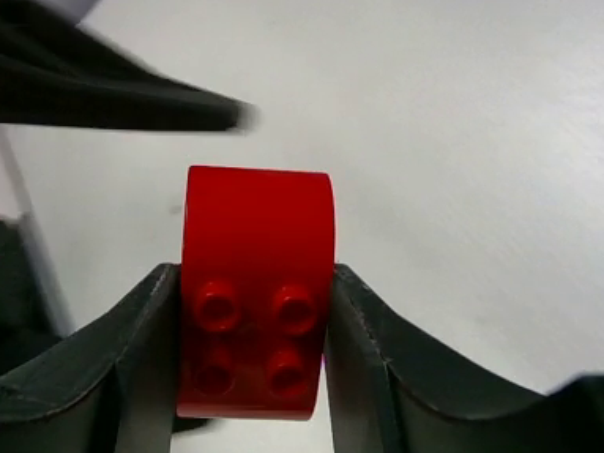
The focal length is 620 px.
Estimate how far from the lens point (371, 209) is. 398 mm
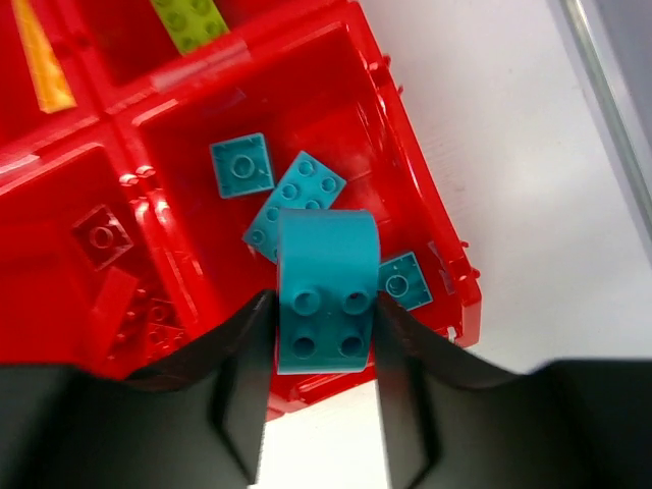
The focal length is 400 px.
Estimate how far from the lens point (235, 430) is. 80 mm
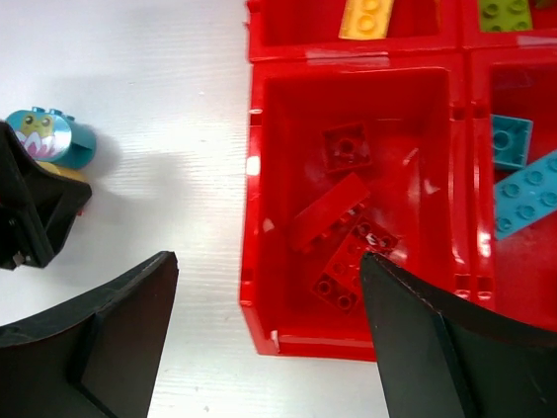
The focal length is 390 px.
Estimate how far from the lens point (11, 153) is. 214 mm
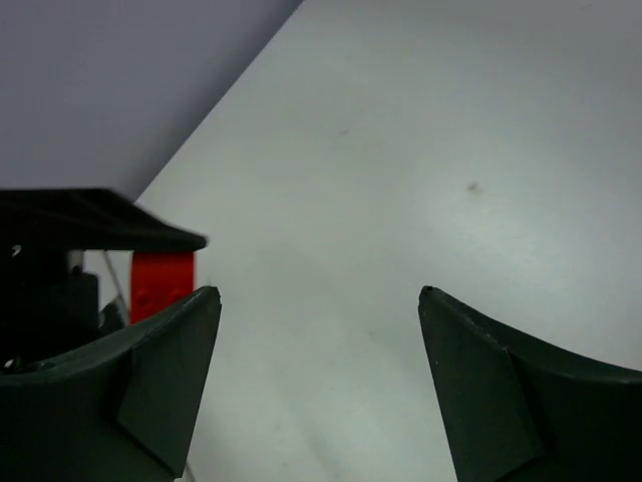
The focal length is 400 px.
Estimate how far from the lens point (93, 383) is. 69 mm
